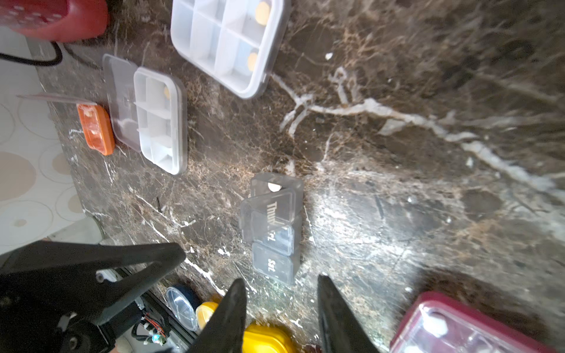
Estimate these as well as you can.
> Less than 7 centimetres between the lens and the spot at (325, 52)?
a) Yes b) No
b
> Which is farther from the spot the photo was taken from, the spot at (146, 208) or the spot at (393, 221)?
a) the spot at (393, 221) b) the spot at (146, 208)
b
> In this photo, does the spot at (165, 96) lie less than 11 centimetres from the point the shot was taken from?
a) Yes b) No
b
> Looking at this photo, what's the depth of the spot at (166, 39)?
a) 18.9 centimetres b) 40.3 centimetres
a
> What's the distance from my viewpoint to the spot at (111, 31)?
a) 23.0 centimetres b) 96.3 centimetres c) 47.1 centimetres d) 11.3 centimetres
a
